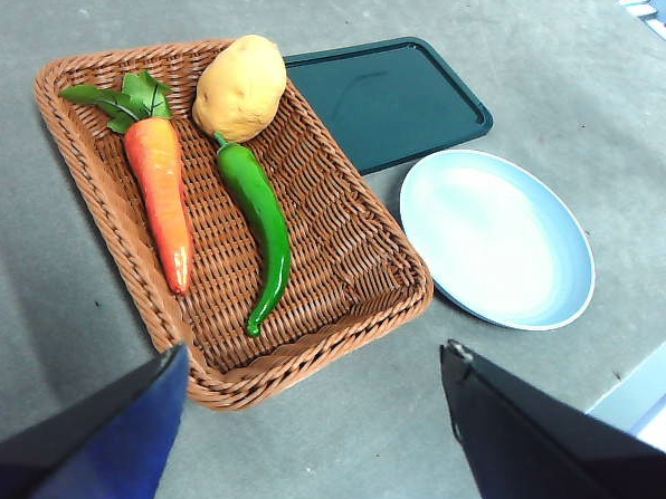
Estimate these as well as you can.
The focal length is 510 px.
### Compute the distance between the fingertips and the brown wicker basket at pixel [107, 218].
Close to 9.6 inches.

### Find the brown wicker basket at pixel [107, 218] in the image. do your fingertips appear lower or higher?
In the image, the fingertips appear lower than the brown wicker basket at pixel [107, 218].

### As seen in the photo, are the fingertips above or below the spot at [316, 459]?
In the photo, the fingertips are above the spot at [316, 459].

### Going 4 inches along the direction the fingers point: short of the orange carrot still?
Yes.

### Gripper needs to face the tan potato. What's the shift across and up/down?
2.4 inches left and 2.2 inches up, roughly.

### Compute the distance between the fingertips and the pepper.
I estimate 10.8 inches.

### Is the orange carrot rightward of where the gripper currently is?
No.

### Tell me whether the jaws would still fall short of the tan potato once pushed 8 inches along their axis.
Yes.

